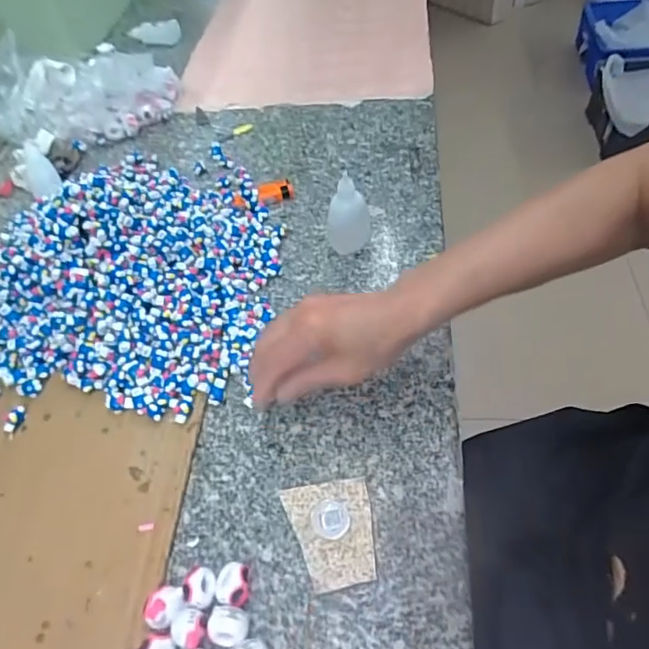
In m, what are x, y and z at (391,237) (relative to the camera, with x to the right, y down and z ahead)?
(0.069, -0.090, 0.545)

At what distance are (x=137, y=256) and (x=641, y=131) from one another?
1547 millimetres

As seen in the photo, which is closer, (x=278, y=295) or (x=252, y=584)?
(x=252, y=584)

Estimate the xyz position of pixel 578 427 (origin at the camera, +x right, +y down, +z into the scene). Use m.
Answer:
(0.240, 0.097, 0.498)

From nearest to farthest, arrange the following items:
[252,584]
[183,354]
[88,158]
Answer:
1. [252,584]
2. [183,354]
3. [88,158]

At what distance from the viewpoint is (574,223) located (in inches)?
14.71

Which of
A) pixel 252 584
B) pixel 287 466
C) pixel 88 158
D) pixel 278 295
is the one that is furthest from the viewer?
pixel 88 158

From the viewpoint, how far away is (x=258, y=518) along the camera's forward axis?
0.386 meters

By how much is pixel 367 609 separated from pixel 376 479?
8.7 cm

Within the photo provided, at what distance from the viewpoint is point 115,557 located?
1.225 ft

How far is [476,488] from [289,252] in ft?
0.963

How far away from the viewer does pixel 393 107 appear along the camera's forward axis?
0.686 m

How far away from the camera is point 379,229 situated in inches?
21.81

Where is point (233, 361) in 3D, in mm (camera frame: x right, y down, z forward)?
(-79, 32, 458)

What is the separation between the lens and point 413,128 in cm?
65.6

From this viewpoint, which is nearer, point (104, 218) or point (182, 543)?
point (182, 543)

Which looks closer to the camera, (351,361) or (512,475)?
(351,361)

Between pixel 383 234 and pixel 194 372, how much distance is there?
0.792ft

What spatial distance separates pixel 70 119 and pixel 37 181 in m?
0.090

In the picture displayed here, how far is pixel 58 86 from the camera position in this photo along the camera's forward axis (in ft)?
2.473

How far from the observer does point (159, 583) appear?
36.0 centimetres

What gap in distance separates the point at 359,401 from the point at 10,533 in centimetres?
28.3

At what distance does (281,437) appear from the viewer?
0.423m
